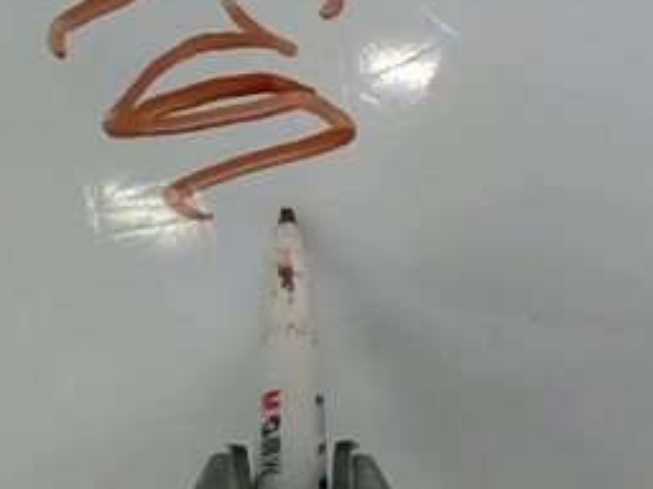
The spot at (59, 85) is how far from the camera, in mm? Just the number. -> 190
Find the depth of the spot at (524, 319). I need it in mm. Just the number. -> 187
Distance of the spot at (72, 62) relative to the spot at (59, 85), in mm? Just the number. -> 5
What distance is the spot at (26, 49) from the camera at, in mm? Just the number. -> 189
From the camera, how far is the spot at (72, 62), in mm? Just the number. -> 188
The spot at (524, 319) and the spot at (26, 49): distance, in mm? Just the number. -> 95
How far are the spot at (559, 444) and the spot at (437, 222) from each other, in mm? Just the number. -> 47
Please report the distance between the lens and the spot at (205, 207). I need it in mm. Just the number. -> 193
